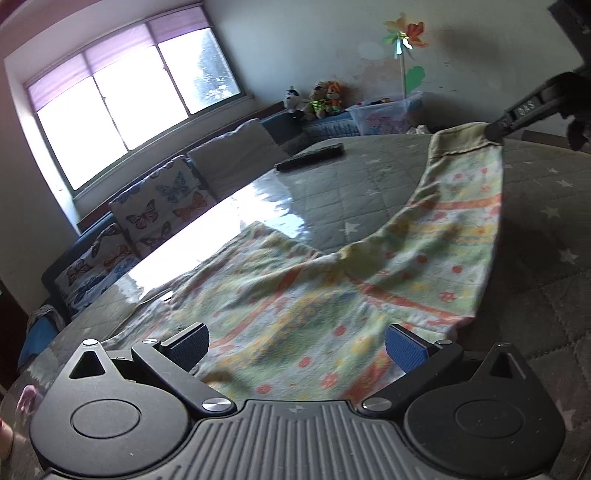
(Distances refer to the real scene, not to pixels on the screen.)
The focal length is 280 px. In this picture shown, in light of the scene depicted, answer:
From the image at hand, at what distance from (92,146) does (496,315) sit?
9.352 ft

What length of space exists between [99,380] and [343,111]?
2.061 m

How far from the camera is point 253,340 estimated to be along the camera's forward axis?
0.715 ft

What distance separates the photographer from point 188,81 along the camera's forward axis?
2.181 m

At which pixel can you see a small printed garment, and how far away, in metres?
(332,295), 0.220 metres

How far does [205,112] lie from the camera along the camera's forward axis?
2343mm

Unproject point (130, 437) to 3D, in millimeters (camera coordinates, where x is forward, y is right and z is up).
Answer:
(42, -37, -39)

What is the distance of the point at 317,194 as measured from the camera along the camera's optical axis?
1.383 ft

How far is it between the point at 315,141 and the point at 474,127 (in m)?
1.924

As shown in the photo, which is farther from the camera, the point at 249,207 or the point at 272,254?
the point at 249,207

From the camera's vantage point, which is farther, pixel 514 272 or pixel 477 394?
pixel 514 272

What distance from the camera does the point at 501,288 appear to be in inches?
6.47

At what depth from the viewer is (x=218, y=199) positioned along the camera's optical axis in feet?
5.686

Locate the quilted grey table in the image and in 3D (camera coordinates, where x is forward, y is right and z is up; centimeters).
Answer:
[369,192], at (36.0, 9.8, 9.1)

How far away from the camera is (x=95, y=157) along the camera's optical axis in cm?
188.4

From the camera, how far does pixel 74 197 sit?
5.786ft

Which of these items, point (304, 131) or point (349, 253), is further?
point (304, 131)

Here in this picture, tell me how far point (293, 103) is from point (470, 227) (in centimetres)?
220.0

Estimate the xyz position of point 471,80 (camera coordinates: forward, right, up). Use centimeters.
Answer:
(99.0, 90.1, 93.2)
